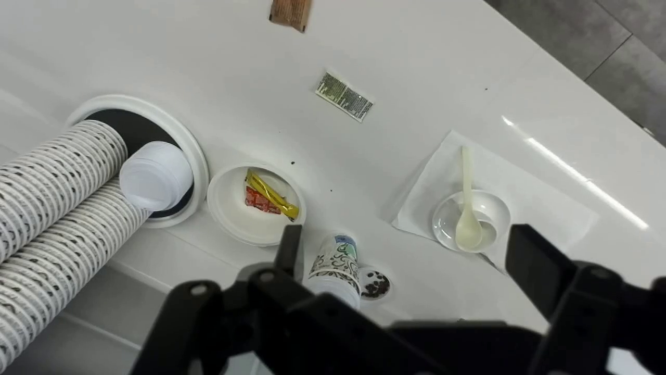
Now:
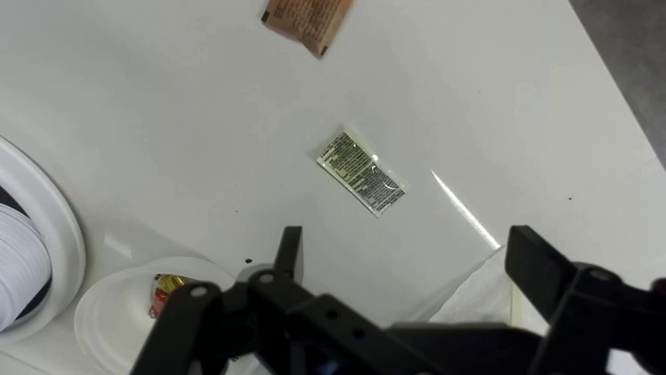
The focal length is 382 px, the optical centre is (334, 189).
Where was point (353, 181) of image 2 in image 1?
[339, 101]
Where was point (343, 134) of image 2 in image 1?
[326, 73]
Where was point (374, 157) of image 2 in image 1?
[348, 84]
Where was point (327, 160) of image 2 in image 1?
[321, 91]
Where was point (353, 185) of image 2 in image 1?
[339, 104]
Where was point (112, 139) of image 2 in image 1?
[209, 100]
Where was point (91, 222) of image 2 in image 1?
[207, 149]
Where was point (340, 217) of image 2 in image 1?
[338, 126]
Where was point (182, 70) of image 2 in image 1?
[236, 55]
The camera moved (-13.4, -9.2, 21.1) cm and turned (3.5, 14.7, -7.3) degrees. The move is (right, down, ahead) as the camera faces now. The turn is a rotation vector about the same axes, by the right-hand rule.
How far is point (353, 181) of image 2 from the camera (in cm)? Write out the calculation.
Same point in image 1: (339, 101)
Lens distortion: small
Without the rotation = (339, 101) rotated by (-3.5, -14.7, 7.3) degrees = (250, 118)
Parallax in x = 250 - 353 = -103 px
Pixels from centre = 250 - 334 = -84 px
Depth = (focal length × move right - pixels from centre × move ahead) / parallax = (382 × (-13.4) - (-84) × 21.1) / (-103) = (-5118.8 - (-1772.4)) / (-103) = -3346.4 / (-103) = 32.5 cm
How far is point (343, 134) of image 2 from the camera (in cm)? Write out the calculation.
Same point in image 1: (326, 73)
Lens distortion: small
Without the rotation = (326, 73) rotated by (-3.5, -14.7, 7.3) degrees = (240, 88)
Parallax in x = 240 - 343 = -103 px
Pixels from centre = 240 - 334 = -94 px
Depth = (focal length × move right - pixels from centre × move ahead) / parallax = (382 × (-13.4) - (-94) × 21.1) / (-103) = (-5118.8 - (-1983.4)) / (-103) = -3135.4 / (-103) = 30.4 cm
